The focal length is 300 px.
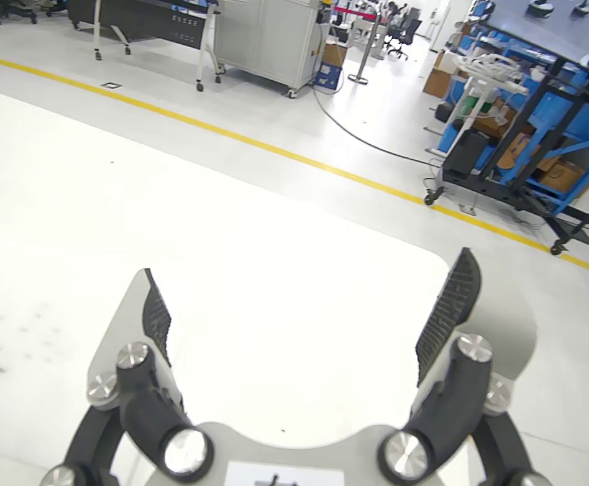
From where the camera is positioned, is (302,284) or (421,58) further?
(421,58)

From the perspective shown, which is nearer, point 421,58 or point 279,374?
point 279,374

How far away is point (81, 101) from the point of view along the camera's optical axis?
84.20 inches

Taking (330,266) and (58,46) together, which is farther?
(58,46)

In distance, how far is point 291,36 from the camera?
2.72 metres

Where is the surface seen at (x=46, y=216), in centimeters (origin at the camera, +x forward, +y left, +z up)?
(37.3, 33.5, 3.7)

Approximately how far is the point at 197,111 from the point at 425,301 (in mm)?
2454

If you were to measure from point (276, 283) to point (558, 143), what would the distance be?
8.947 ft

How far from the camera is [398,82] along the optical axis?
170.46 inches

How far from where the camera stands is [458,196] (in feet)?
7.17

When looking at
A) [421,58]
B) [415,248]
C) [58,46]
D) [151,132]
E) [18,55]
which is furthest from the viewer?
[421,58]

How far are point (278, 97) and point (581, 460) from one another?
3.21m

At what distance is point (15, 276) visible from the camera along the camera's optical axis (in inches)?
12.05

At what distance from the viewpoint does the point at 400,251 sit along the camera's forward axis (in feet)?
1.52

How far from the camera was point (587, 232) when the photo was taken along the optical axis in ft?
7.00

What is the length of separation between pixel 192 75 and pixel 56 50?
4.945 ft

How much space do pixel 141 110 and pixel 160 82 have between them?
0.63 m

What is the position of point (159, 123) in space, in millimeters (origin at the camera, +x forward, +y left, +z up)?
(2111, 978, 880)

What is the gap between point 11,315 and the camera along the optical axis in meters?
0.28

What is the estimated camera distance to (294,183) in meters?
1.91

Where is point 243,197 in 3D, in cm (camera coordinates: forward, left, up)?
(48.1, 8.1, 7.5)

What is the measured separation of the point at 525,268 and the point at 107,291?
6.933 ft

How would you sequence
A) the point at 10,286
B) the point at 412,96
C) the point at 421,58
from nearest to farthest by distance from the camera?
the point at 10,286
the point at 412,96
the point at 421,58
